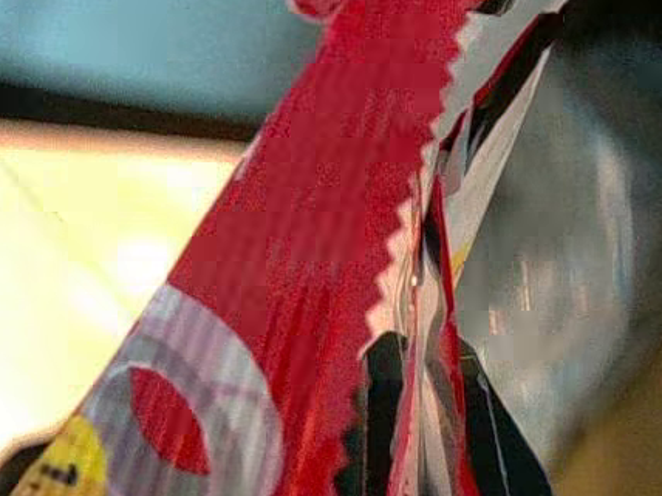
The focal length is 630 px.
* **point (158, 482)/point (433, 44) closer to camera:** Point (158, 482)
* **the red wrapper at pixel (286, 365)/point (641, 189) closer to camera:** The red wrapper at pixel (286, 365)
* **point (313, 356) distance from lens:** 8.7 centimetres
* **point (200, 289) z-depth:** 9.5 centimetres
